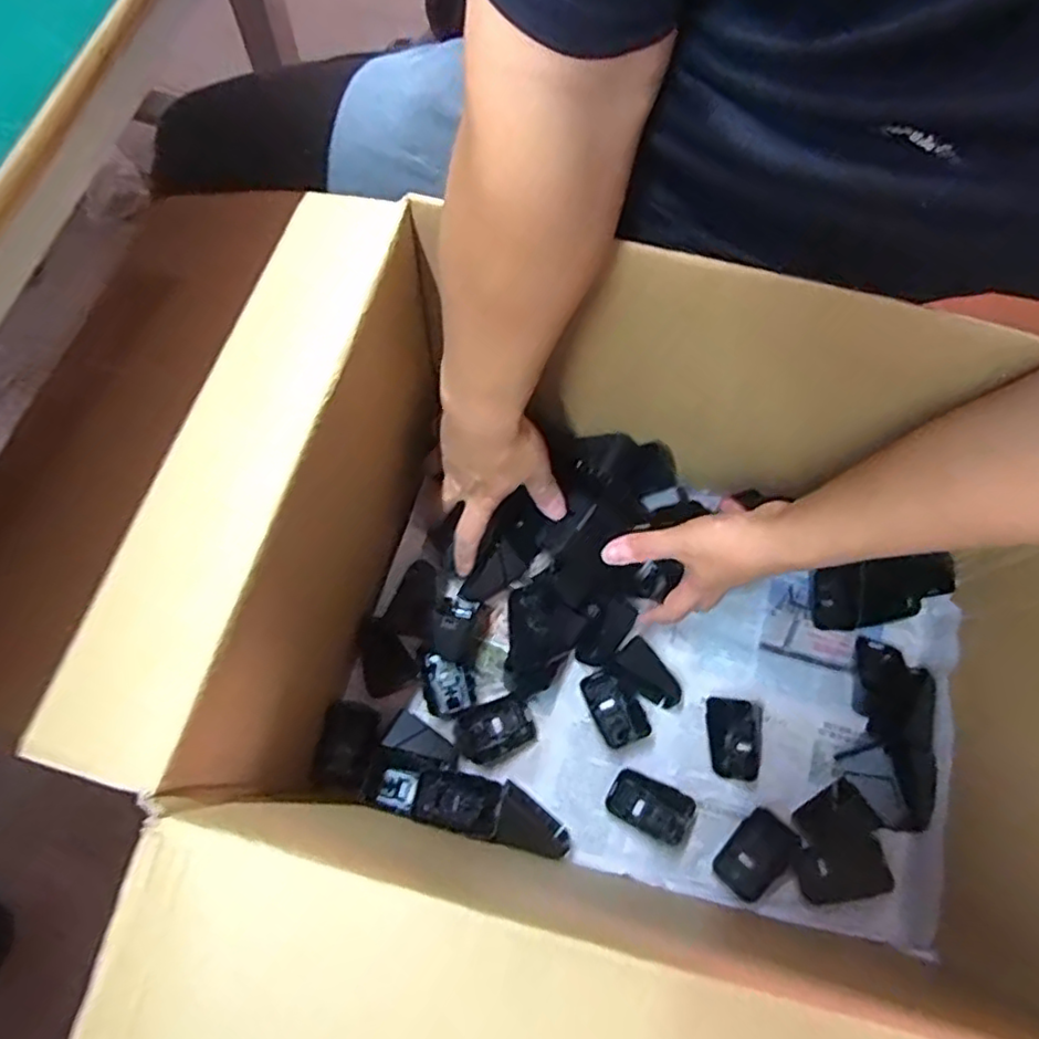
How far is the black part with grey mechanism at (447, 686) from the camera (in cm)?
60.8
